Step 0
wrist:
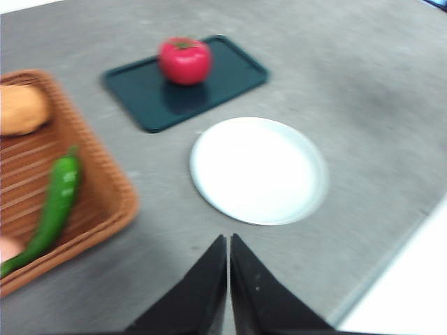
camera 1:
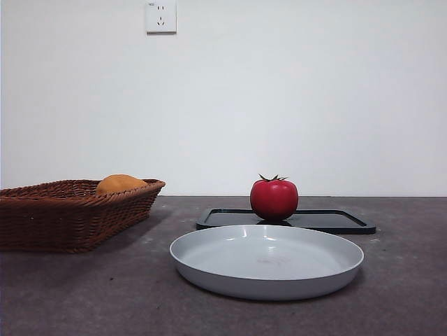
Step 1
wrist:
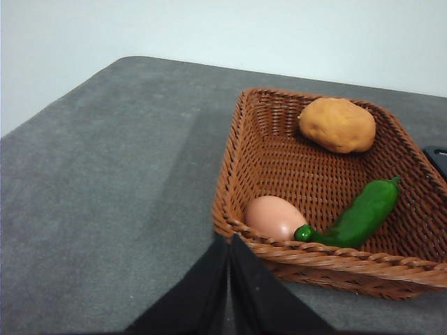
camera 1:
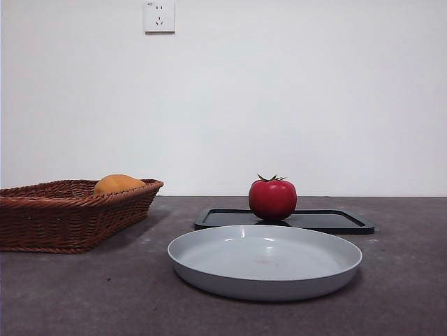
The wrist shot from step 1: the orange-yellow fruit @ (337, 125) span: 0.09 m
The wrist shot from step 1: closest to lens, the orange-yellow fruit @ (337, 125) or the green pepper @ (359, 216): the green pepper
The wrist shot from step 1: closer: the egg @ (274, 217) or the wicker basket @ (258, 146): the egg
